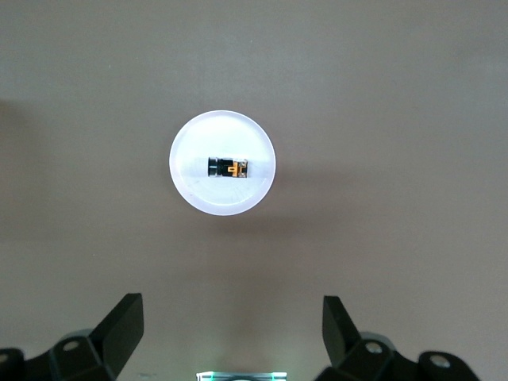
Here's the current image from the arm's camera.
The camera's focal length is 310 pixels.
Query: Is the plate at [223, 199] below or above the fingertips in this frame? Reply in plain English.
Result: The plate at [223, 199] appears above the fingertips in the frame.
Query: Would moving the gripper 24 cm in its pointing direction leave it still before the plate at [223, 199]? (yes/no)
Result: Yes
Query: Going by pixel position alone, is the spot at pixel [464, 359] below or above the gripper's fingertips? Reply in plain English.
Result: The spot at pixel [464, 359] appears below the gripper's fingertips in the picture.
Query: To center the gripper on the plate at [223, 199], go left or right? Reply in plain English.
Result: My answer: left.
